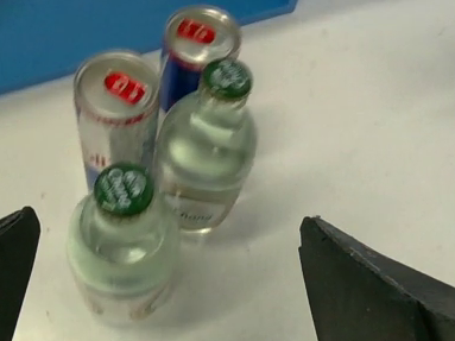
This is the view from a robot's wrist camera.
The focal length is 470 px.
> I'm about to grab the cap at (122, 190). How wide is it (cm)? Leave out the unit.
2.7
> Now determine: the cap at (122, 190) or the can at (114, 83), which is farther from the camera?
can
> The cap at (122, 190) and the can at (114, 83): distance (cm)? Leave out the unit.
9.4
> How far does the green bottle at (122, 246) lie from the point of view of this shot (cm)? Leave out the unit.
22.7
